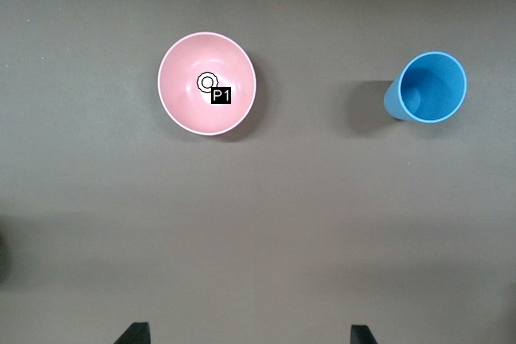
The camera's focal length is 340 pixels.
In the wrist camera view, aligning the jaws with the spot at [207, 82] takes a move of 8.9cm to the left and 20.7cm up.
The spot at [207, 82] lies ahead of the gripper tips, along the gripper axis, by 37.3cm.
